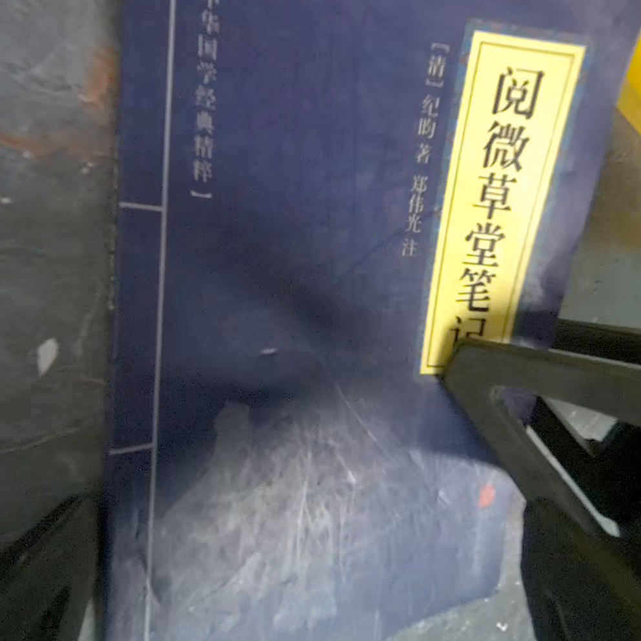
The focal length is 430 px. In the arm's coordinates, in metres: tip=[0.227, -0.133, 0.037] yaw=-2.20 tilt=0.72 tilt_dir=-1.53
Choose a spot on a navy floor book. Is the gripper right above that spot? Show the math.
Navy floor book: at (284, 304)
Where the gripper would land: (249, 478)
Gap right in the image ≈ 0.009 m
Gap up in the image ≈ 0.044 m
Image right, in the arm's axes = (cos(yaw), sin(yaw)) = (cos(-2.20), sin(-2.20)) = (-0.589, -0.808)
Image up, in the arm's axes = (-sin(yaw), cos(yaw)) = (0.808, -0.589)
Move = gap right × image right + gap up × image up = 0.009 × (-0.589, -0.808) + 0.044 × (0.808, -0.589) = (0.030, -0.033) m
New position = tip + move = (0.227, -0.133) + (0.030, -0.033) = (0.257, -0.166) m
Length of the move = √(0.030² + (-0.033)²) = 0.045 m
Lined up (within 0.02 m)? 0.045 ≥ 0.02, so no
